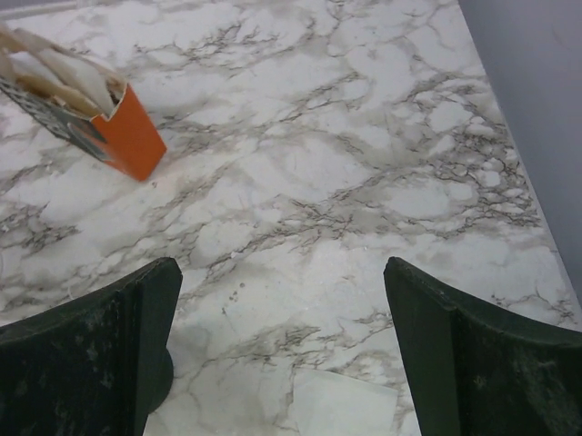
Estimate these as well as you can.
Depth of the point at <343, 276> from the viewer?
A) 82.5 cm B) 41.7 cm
B
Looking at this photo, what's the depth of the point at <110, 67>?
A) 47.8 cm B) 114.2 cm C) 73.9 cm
A
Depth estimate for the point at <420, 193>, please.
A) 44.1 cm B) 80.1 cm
A
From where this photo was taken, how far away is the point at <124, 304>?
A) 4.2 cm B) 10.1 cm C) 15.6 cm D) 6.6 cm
B
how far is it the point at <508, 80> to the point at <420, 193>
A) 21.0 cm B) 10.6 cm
A
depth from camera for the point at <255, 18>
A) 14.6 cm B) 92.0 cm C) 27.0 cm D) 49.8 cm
D
